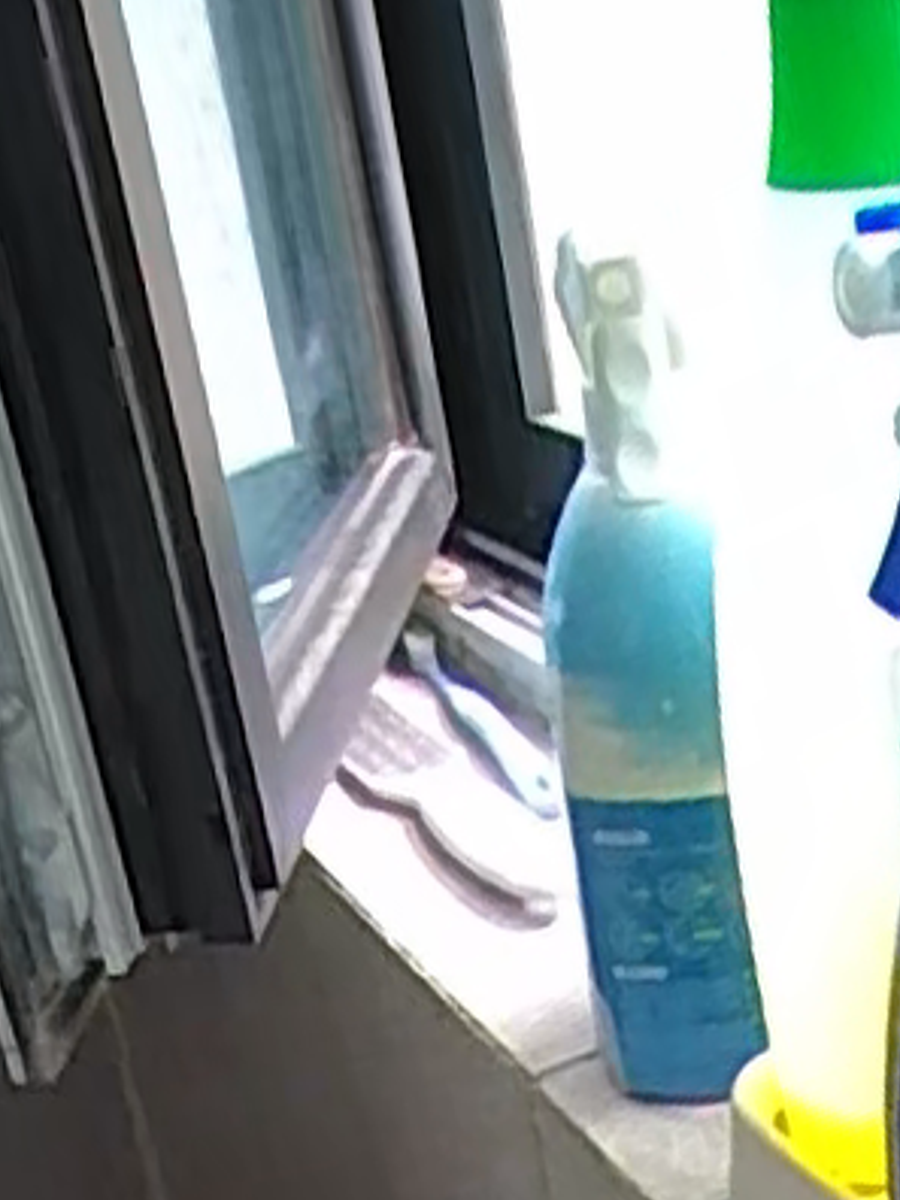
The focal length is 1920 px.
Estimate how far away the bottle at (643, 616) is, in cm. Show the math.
Opposite edges: (595, 258), (681, 1103)
Actual size ≈ 21.8 cm
Size in the image = √((681 − 595)² + (1103 − 258)²) = 849 px
Depth = focal length × actual size / size in the image = 1920 × 21.8 / 849 = 49.3 cm
